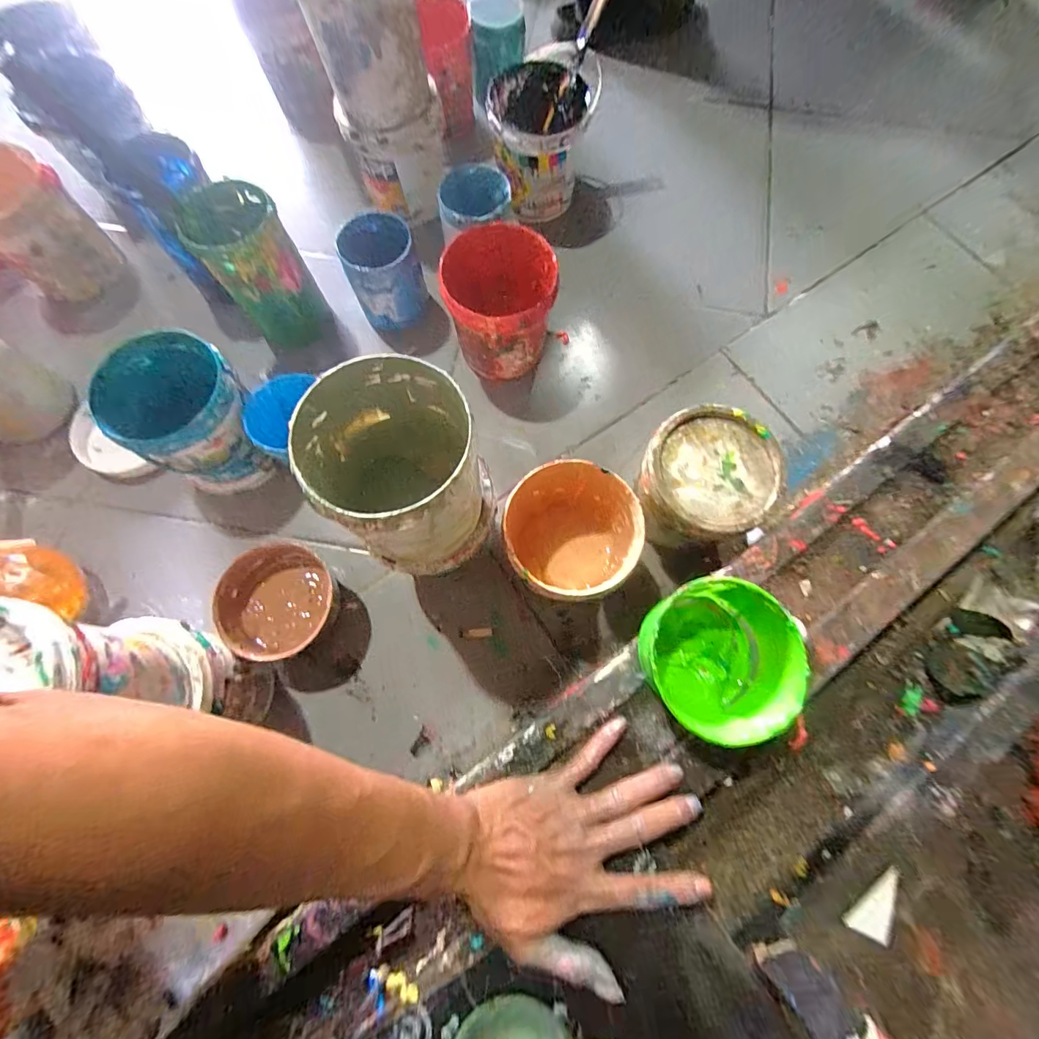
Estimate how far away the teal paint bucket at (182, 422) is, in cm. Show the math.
Edges: (98, 365), (277, 469)
Real size: about 22.6 cm
Size in pixels = sqrt((277 - 98)^2 + (469 - 365)^2) = 207 px
Focal length: about 450 px
Distance = focal length * real size / size in pixels = 450 * 22.6 / 207 = 49.1 cm
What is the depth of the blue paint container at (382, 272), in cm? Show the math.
Edges: (362, 212), (399, 332)
Real size: about 15.4 cm
Size in pixels = sqrt((399 - 362)^2 + (332 - 212)^2) = 126 px
Distance = focal length * real size / size in pixels = 450 * 15.4 / 126 = 55.0 cm
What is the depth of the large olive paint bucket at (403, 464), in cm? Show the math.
Edges: (393, 353), (395, 569)
Real size: about 16.4 cm
Size in pixels = sqrt((395 - 393)^2 + (569 - 353)^2) = 216 px
Distance = focal length * real size / size in pixels = 450 * 16.4 / 216 = 34.2 cm
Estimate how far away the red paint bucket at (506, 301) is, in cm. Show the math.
Edges: (498, 221), (498, 382)
Real size: about 19.3 cm
Size in pixels = 382 - 221 = 161 px
Distance = focal length * real size / size in pixels = 450 * 19.3 / 161 = 53.9 cm
